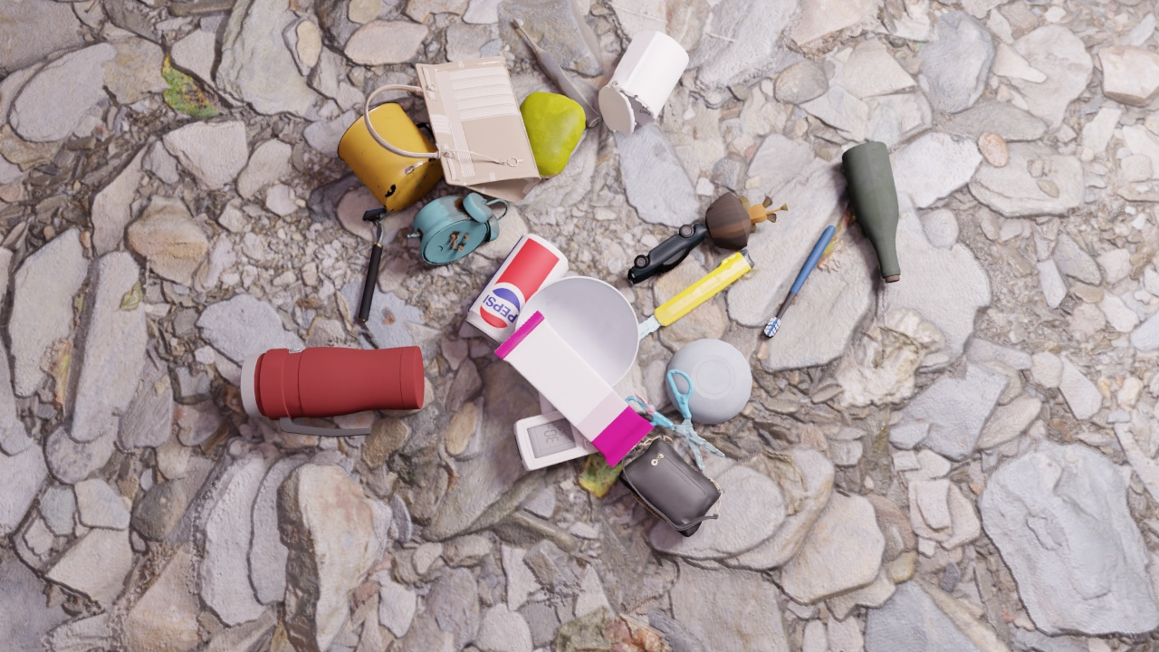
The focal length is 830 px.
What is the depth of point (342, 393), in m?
0.941
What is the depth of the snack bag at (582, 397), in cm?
95.5
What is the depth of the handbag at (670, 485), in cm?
97.5
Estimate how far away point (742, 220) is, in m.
0.999
